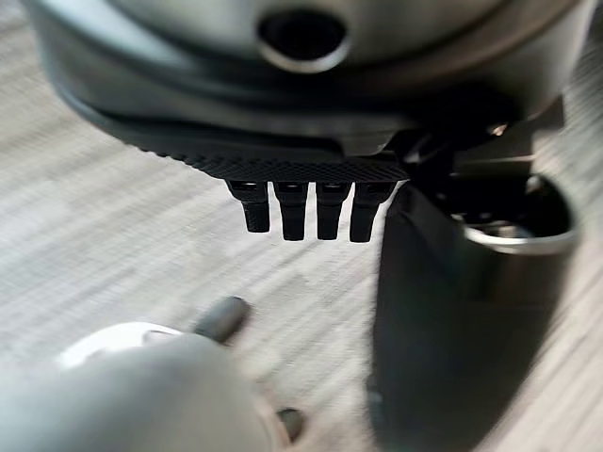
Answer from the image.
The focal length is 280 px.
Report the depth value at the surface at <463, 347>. 85 millimetres
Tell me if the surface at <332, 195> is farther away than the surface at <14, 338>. nope
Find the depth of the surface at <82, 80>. 48 millimetres
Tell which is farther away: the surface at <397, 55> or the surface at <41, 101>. the surface at <41, 101>
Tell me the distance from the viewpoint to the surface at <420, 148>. 61 millimetres
